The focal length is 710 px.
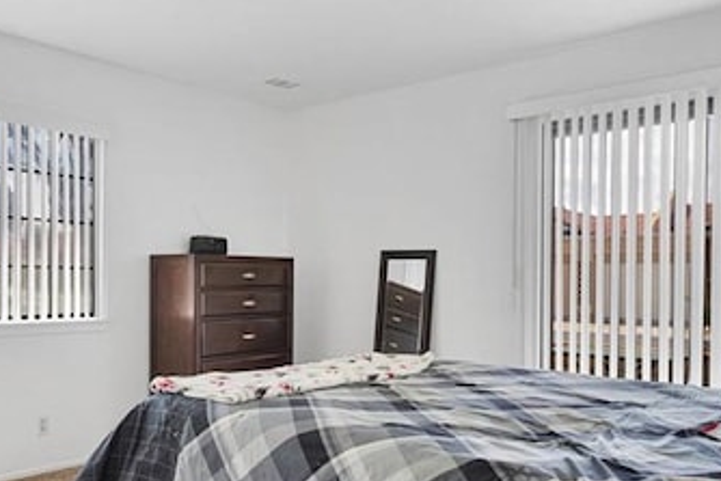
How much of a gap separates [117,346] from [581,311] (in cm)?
277

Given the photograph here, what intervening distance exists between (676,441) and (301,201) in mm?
3943

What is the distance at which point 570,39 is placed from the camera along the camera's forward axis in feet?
13.9

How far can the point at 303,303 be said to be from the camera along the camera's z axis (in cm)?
550

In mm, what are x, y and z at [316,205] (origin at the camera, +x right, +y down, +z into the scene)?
(-356, -256, 5461)

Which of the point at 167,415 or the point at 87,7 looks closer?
the point at 167,415

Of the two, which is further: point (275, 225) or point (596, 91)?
point (275, 225)

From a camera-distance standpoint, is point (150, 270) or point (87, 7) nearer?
point (87, 7)

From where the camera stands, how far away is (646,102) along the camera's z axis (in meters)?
4.08

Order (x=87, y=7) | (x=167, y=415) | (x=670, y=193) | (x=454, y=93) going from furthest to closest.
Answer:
(x=454, y=93)
(x=670, y=193)
(x=87, y=7)
(x=167, y=415)

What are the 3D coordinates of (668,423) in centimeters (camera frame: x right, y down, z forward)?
(85, 52, 211)

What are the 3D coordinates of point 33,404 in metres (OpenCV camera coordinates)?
(-1.86, 0.93, 3.74)

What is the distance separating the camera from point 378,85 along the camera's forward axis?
497cm

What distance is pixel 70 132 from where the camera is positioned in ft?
13.3

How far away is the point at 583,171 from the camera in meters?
4.31

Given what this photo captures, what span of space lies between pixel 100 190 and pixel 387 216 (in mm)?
1962

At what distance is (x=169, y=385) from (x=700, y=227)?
2.89 meters

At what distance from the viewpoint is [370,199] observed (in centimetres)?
514

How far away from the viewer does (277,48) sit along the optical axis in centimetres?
414

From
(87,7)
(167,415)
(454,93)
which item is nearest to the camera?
(167,415)

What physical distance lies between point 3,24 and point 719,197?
373 cm

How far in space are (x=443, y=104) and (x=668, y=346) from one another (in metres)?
2.00

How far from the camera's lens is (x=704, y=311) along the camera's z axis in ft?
12.6
